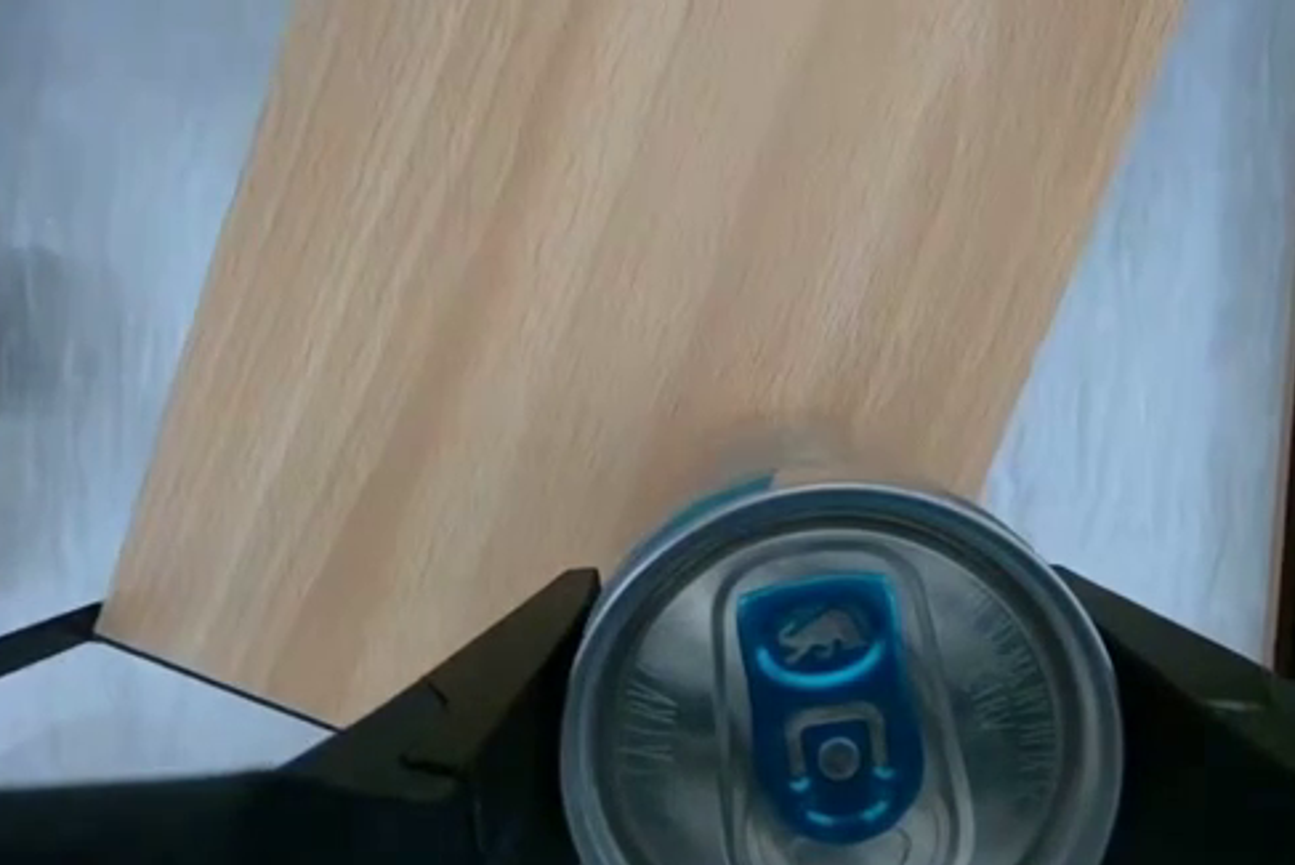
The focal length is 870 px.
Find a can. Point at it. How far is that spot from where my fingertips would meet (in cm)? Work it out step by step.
Where the fingertips would meet: pixel (814, 629), depth ≈ 10.9 cm
Can: pixel (838, 746), depth ≈ 7.8 cm
Forward = object depth − fingertip depth = 7.8 − 10.9 = -3.1 cm
Right of the fingertips ≈ -0.1 cm
Down from the fingertips ≈ 0.5 cm
Distance = √(forward² + right² + down²) = √((-3.1)² + (-0.1)² + 0.5²) = 3.1 cm
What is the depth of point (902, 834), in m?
0.08
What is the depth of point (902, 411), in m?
0.21
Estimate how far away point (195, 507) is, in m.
0.21
